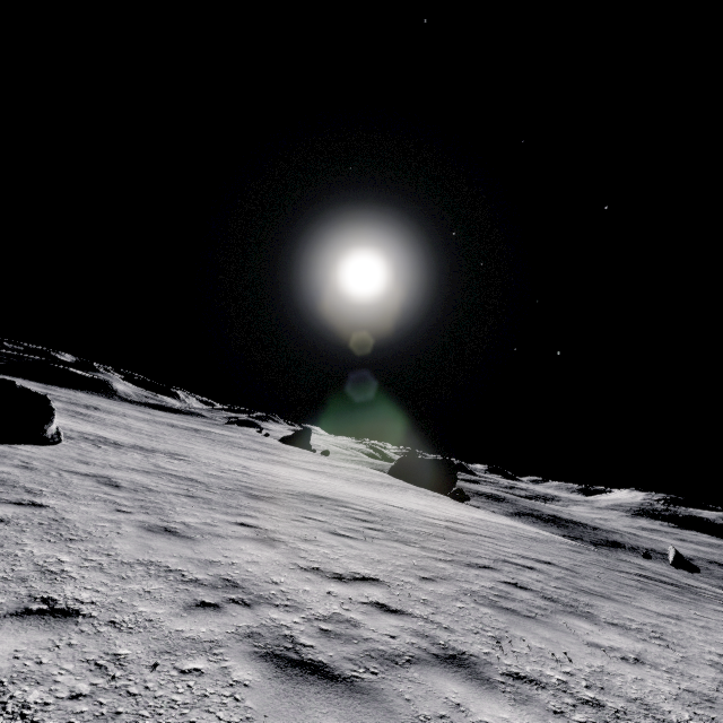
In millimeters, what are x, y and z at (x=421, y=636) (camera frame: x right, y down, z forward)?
(714, 3252, 4273)

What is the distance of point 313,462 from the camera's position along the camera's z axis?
48.4 metres

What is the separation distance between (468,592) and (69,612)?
5723 mm

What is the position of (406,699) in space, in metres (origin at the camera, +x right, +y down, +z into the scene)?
(0.38, 2.86, 3.06)

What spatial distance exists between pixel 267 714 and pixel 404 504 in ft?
59.7

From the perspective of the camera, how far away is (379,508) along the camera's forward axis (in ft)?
50.4

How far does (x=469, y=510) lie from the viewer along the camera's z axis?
100.0 ft

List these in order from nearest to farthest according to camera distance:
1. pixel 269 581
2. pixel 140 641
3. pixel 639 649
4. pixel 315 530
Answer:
pixel 140 641 < pixel 269 581 < pixel 639 649 < pixel 315 530

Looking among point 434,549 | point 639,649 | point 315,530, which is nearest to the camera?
point 639,649

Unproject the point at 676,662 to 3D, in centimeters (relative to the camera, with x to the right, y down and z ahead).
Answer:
(459, 439, 527)

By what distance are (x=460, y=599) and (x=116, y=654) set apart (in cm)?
488

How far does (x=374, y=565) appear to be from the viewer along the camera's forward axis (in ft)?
22.1

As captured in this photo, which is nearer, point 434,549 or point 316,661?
point 316,661

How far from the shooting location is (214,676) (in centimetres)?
284

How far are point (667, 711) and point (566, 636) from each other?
1541 mm

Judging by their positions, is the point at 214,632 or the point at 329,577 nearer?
the point at 214,632

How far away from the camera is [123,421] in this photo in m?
43.9

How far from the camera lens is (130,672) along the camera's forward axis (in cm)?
269

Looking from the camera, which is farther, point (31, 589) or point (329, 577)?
point (329, 577)

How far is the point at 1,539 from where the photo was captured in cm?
452

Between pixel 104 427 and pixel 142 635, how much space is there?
34.7 metres

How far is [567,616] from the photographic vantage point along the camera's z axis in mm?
6301

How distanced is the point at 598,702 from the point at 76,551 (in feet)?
20.3
